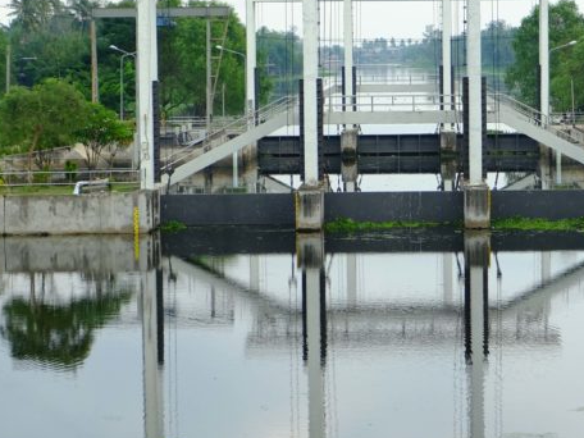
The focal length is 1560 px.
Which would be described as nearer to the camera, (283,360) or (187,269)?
(283,360)

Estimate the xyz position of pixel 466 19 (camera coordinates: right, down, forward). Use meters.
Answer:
(5.91, -6.74, 52.52)

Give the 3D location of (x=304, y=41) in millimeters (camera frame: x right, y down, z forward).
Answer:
(418, -5990, 52793)

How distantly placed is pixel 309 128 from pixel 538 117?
578 inches

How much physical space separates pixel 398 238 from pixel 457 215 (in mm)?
3128

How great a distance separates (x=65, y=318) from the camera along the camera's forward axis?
115ft

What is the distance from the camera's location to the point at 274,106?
57485mm

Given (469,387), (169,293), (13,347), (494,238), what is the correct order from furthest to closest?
1. (494,238)
2. (169,293)
3. (13,347)
4. (469,387)

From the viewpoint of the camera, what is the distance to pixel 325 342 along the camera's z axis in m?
31.9

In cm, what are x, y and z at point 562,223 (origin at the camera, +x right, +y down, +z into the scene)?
(903, 14, 5147)

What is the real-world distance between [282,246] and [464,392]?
22695 mm

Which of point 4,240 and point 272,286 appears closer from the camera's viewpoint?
point 272,286

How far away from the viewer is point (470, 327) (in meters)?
33.2

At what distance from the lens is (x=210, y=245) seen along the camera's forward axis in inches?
1943

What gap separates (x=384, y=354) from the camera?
99.6ft

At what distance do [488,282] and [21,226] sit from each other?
19.4m

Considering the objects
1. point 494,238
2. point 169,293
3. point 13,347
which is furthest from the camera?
point 494,238

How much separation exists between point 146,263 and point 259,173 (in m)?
20.6

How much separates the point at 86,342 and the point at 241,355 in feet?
11.6

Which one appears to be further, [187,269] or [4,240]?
[4,240]

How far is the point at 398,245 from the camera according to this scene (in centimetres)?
4829

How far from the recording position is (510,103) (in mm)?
56528

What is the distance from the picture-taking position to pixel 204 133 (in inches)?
2188
